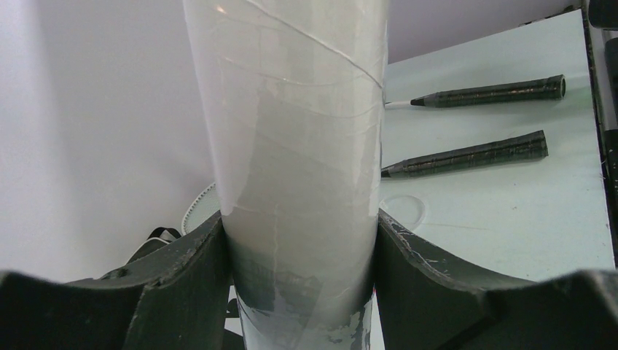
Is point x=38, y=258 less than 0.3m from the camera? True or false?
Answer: False.
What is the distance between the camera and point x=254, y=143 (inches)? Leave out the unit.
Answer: 3.4
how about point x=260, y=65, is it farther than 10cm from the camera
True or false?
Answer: False.
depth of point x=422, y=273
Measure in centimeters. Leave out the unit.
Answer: 8.1
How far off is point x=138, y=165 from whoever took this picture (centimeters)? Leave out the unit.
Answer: 66.1
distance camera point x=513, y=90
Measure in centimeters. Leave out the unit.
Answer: 41.8
